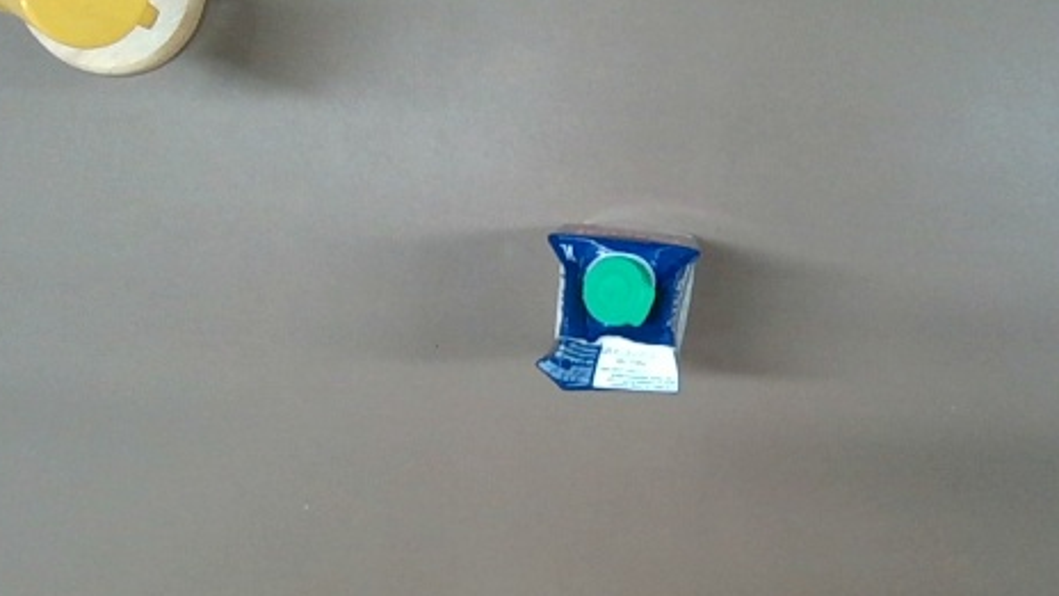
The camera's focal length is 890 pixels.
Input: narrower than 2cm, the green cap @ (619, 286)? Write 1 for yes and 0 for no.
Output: 0
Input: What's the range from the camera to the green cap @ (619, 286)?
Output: 393mm.
